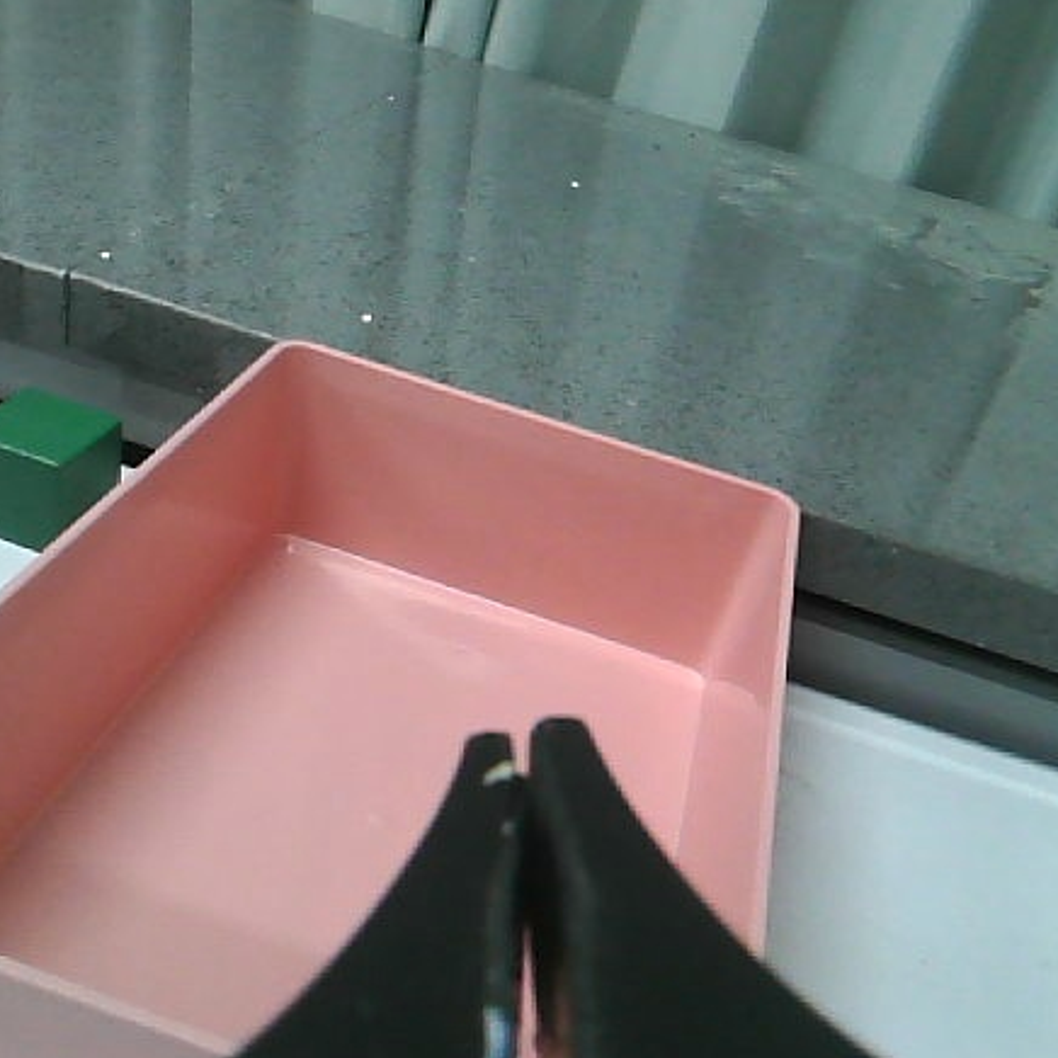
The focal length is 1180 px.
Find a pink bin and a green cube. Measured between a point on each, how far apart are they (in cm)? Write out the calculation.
Pink bin: pixel (78, 857), depth ≈ 39.5 cm
Green cube: pixel (42, 457), depth ≈ 50.2 cm
Offset in the image plane ≈ 14.7 cm
Depth offset = 50.2 - 39.5 = 10.7 cm
Distance = √(offset in the image plane² + depth offset²) = √(14.7² + 10.7²) = 18.2 cm
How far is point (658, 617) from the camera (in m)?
0.541
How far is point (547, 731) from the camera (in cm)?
11.3
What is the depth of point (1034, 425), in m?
0.645
